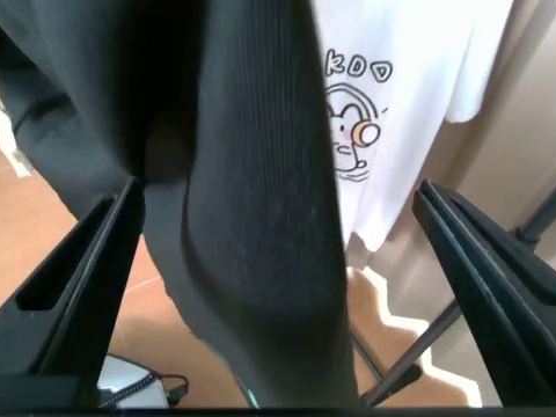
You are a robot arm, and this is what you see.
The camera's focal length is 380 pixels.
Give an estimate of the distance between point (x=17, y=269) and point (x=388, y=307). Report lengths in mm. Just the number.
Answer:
1276
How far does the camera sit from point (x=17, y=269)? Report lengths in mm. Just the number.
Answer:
1244
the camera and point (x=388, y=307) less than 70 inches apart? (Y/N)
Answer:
Y
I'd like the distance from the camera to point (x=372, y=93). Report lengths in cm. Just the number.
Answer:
61.5
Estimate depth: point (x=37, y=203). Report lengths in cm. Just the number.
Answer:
142.9
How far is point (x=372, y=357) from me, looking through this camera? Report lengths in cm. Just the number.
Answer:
115.9
